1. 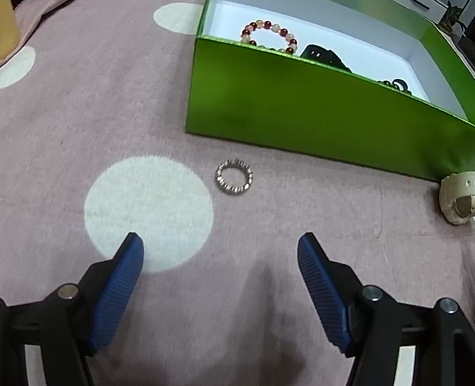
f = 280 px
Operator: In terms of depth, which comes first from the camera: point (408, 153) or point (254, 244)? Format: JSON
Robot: {"answer": "point (254, 244)"}
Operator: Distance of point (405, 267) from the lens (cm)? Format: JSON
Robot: {"answer_cm": 16.9}
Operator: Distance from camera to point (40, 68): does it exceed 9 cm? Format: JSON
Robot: {"answer": true}
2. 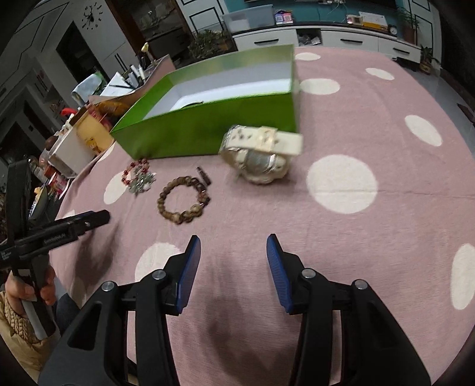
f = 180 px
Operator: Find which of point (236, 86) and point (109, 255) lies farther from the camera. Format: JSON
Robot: {"answer": "point (236, 86)"}
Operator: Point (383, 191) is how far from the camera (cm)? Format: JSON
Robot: {"answer_cm": 13.1}
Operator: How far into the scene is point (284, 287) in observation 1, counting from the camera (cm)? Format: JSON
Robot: {"answer_cm": 14.7}
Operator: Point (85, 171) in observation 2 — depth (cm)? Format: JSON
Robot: {"answer_cm": 35.2}
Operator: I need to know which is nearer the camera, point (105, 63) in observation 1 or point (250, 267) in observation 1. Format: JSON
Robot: {"answer": "point (250, 267) in observation 1"}
